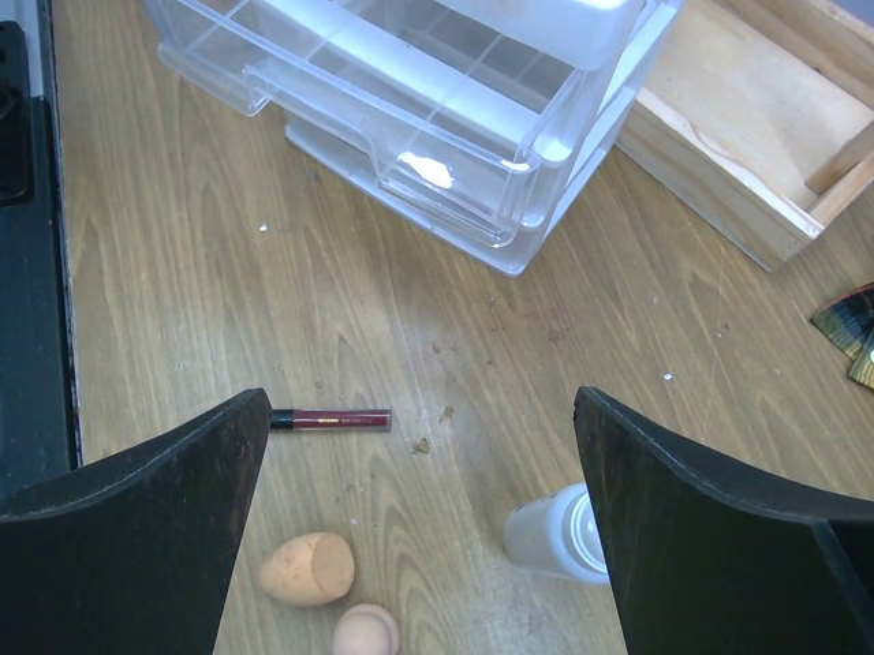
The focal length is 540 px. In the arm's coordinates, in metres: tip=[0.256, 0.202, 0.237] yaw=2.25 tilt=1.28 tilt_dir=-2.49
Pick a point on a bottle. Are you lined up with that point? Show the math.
Bottle: at (551, 532)
Where the gripper would land if lowered straight down: (407, 493)
Gap right in the image ≈ 0.061 m
Gap up in the image ≈ -0.031 m
Image right, in the arm's axes = (cos(yaw), sin(yaw)) = (cos(2.25), sin(2.25)) = (-0.628, 0.778)
Image up, in the arm's axes = (-sin(yaw), cos(yaw)) = (-0.778, -0.628)
Move = gap right × image right + gap up × image up = 0.061 × (-0.628, 0.778) + (-0.031) × (-0.778, -0.628) = (-0.014, 0.067) m
Target = tip + move = (0.256, 0.202) + (-0.014, 0.067) = (0.242, 0.269) m
Distance to move = √((-0.014)² + 0.067²) = 0.068 m
Lined up (within 0.02 m)? 0.068 ≥ 0.02, so no
